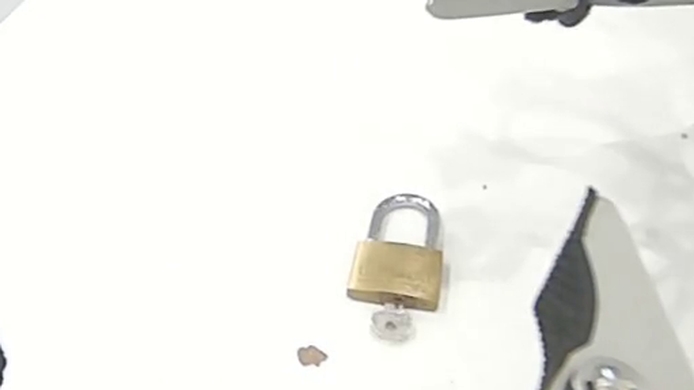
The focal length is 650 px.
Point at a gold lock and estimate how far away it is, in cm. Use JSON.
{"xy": [390, 272], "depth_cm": 32.5}
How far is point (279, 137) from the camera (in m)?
0.43
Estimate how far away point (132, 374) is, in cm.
31.3
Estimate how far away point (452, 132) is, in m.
0.42
